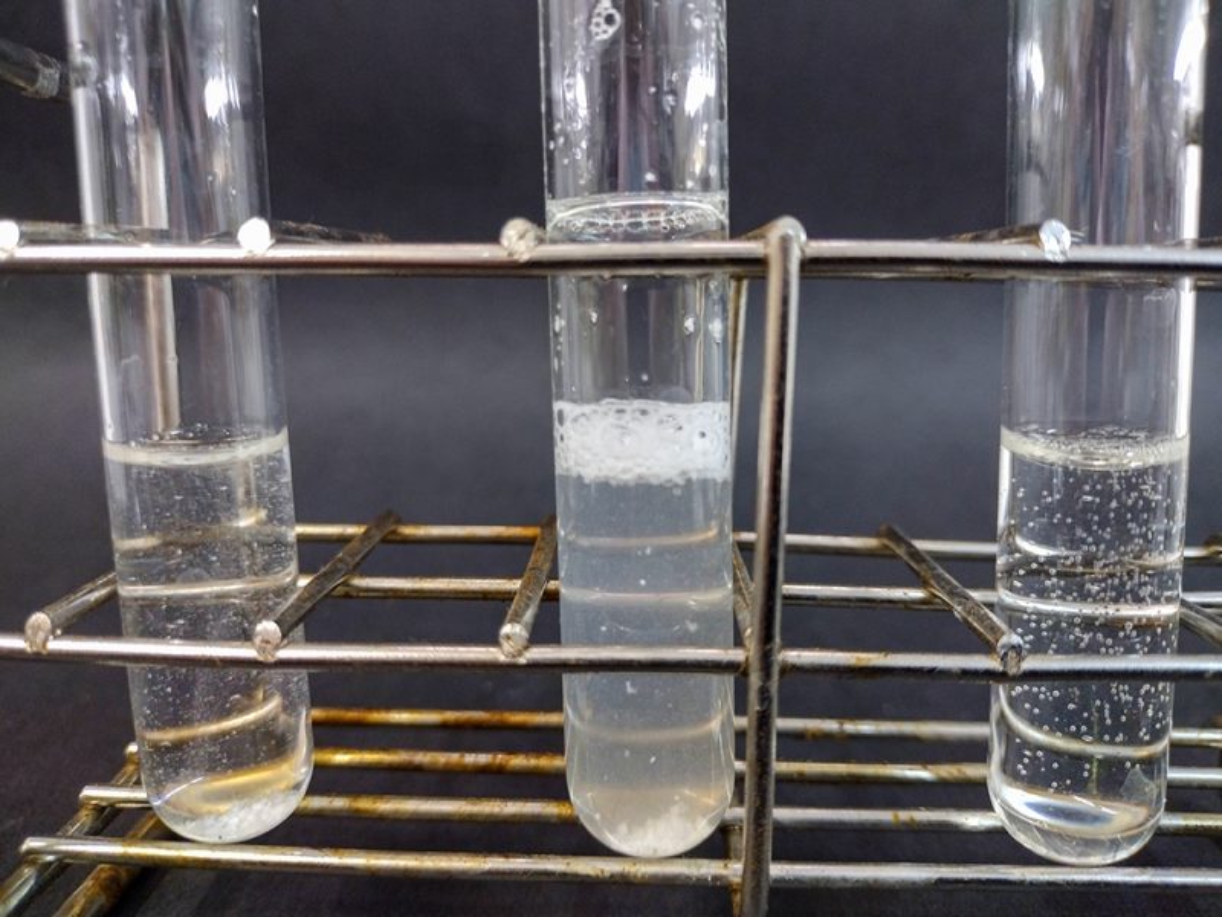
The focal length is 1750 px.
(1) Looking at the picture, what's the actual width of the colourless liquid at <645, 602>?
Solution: 16 mm
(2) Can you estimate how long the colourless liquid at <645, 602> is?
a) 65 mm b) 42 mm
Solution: b
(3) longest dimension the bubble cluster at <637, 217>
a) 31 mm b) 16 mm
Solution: b
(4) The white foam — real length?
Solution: 16 mm
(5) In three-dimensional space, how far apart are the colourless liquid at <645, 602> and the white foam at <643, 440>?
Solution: 15 mm
